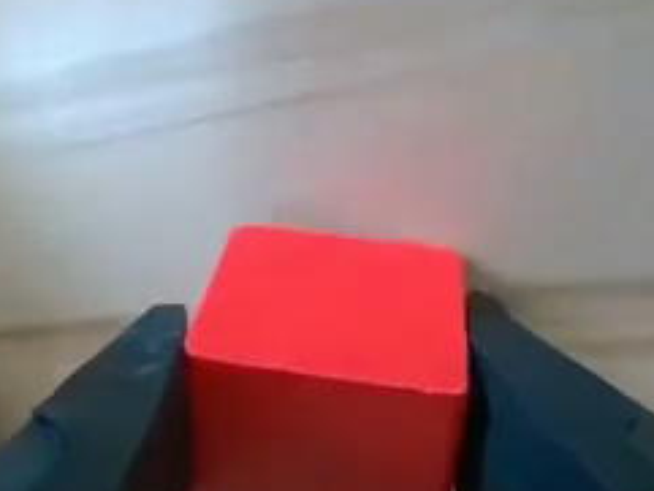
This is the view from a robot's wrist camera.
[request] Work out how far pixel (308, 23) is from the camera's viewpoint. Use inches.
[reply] 4.1 inches
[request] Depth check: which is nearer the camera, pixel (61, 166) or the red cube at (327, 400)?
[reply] The red cube at (327, 400)
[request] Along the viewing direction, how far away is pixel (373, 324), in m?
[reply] 0.094 metres
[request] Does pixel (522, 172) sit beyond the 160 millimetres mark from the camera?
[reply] No
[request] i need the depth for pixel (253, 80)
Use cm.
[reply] 11.0 centimetres
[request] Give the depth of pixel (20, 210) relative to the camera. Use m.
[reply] 0.132 metres
